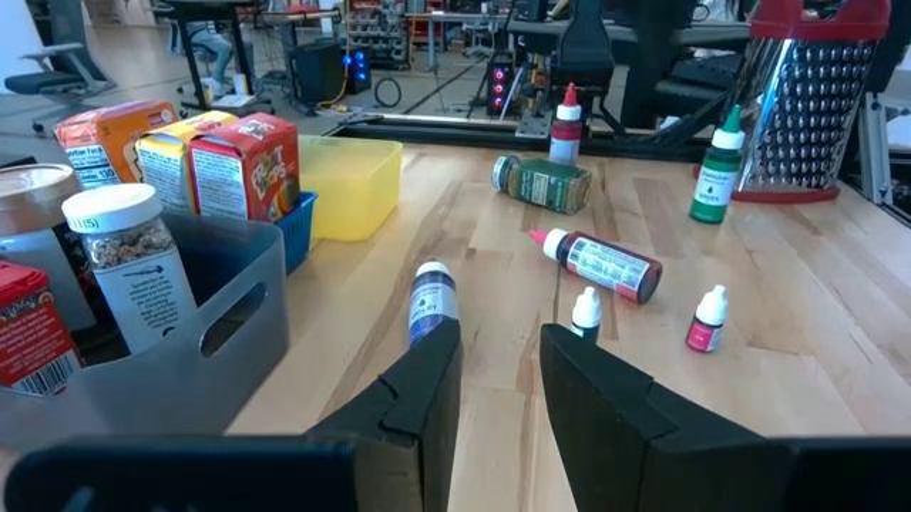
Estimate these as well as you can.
With the gripper as reference, the green-labelled jar at [541, 182] sits to the right.
Along the gripper's pointing direction, the green-labelled jar at [541, 182] lies ahead of the fingertips by 39.4 centimetres.
